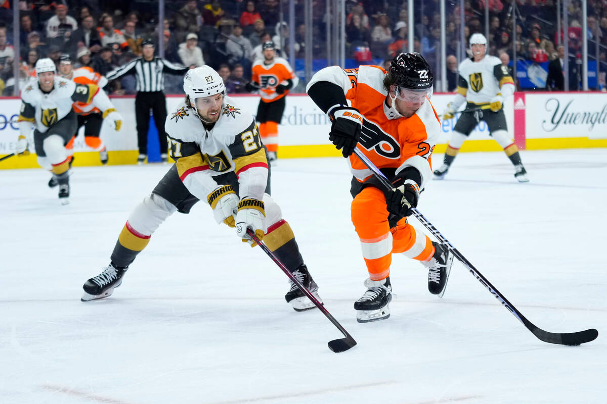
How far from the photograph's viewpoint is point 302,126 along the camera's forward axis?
64.1ft

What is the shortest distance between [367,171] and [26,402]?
2.16 meters

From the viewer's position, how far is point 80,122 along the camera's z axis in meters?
16.0

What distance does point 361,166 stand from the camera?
542 centimetres

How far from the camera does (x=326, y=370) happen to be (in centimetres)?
395

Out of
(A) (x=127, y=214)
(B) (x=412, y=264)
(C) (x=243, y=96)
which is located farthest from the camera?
(C) (x=243, y=96)

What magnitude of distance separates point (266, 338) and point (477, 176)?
33.8 ft

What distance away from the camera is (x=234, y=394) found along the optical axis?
11.7ft

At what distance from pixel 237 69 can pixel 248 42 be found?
53 cm

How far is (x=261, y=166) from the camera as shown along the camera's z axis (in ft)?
17.0

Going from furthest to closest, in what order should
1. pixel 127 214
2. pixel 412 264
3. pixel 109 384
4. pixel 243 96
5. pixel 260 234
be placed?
pixel 243 96 > pixel 127 214 > pixel 412 264 > pixel 260 234 > pixel 109 384

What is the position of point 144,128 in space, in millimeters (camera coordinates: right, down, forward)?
(-1840, -860, 17659)

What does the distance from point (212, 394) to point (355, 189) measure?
2127 mm

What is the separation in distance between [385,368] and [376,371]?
61mm

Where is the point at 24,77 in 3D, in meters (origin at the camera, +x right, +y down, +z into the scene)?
(-3.13, -1.41, 17.09)

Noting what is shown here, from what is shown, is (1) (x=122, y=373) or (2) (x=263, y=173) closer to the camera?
(1) (x=122, y=373)

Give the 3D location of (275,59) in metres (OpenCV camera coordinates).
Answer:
(-0.32, -1.66, 17.79)

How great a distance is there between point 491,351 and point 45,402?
134 centimetres

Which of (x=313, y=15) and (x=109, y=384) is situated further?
(x=313, y=15)

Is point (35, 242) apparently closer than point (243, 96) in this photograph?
Yes

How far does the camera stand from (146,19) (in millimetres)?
18598

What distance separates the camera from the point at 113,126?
13.3 metres

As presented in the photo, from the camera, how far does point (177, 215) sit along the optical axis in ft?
33.3
